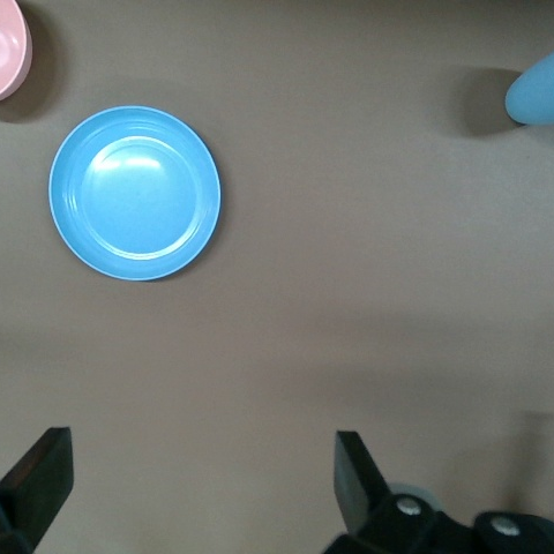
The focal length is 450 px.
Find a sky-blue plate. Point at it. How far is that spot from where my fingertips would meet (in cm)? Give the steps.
Where the fingertips would meet: at (207, 441), depth ≈ 16.4 cm
Sky-blue plate: at (135, 191), depth ≈ 53.1 cm
Forward = object depth − fingertip depth = 53.1 − 16.4 = 36.7 cm
Right of the fingertips ≈ -11.0 cm
Down from the fingertips ≈ -16.4 cm
Distance = √(forward² + right² + down²) = √(36.7² + (-11.0)² + (-16.4)²) = 41.7 cm
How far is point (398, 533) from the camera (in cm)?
9.5
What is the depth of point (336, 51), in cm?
50.8
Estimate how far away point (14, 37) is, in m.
0.494
